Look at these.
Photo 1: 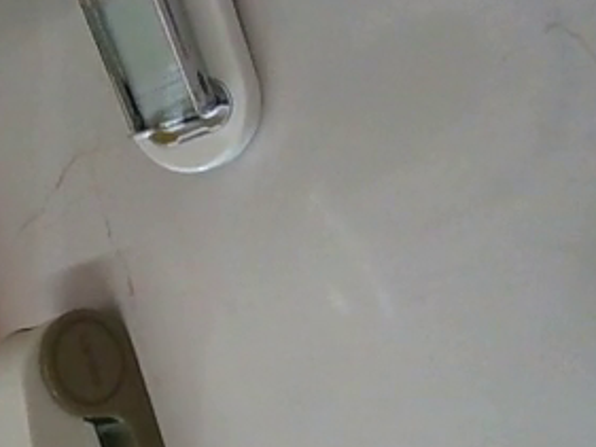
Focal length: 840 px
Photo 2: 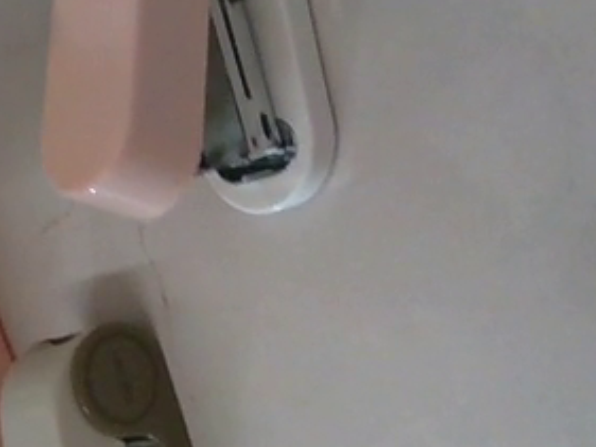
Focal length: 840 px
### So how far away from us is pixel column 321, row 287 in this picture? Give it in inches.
6.4 inches

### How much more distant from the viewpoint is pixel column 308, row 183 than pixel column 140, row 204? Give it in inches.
1.3 inches

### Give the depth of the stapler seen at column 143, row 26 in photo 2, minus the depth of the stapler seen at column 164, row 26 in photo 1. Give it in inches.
-1.4 inches

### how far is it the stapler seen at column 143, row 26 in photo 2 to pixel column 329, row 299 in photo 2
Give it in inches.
2.6 inches

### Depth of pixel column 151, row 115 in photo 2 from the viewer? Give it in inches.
4.8 inches

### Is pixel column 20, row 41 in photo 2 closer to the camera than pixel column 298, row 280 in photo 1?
no

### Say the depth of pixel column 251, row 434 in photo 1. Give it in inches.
7.1 inches

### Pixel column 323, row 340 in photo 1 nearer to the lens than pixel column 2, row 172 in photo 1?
yes

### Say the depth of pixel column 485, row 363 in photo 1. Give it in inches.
5.8 inches

